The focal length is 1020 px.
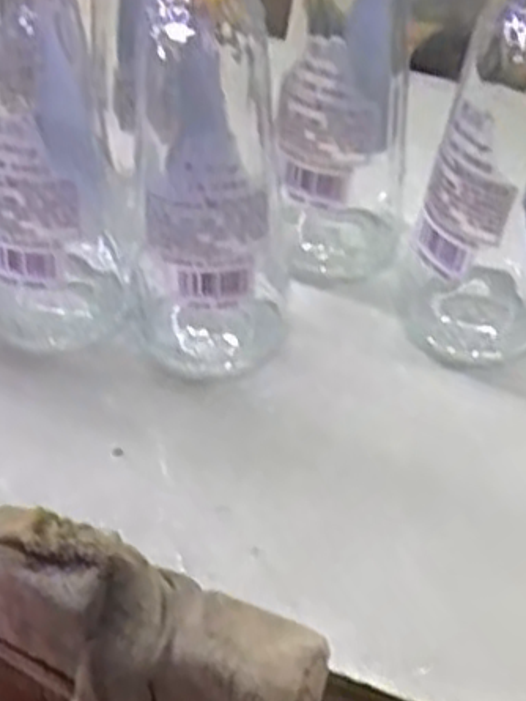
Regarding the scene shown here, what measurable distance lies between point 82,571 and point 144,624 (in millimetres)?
27

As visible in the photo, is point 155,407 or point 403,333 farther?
point 403,333

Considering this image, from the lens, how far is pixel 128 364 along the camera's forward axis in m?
0.439

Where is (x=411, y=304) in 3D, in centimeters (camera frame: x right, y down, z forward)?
(6.9, -2.1, 47.0)

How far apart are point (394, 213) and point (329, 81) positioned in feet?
0.281

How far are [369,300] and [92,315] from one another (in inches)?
5.03

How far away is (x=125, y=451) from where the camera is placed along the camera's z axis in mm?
404

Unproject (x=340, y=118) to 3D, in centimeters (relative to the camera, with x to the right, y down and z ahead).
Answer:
(3.3, -9.7, 43.2)

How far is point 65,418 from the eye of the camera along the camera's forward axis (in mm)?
415

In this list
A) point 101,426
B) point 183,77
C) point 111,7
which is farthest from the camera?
point 111,7

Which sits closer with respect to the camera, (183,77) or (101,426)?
(183,77)

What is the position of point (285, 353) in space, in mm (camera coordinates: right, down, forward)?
(10, 2, 446)

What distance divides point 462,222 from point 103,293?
0.159 meters

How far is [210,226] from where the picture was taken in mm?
383

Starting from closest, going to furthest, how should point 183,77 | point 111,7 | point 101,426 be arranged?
point 183,77 < point 101,426 < point 111,7

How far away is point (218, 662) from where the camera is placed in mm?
304

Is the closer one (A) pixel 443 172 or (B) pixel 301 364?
(A) pixel 443 172

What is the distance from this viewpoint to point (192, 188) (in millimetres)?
371

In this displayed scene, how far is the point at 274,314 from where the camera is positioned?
0.444 metres

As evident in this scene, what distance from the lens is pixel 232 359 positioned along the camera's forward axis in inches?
17.19

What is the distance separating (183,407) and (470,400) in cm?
12.3

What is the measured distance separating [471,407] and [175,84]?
181mm

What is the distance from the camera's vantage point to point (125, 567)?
1.099ft
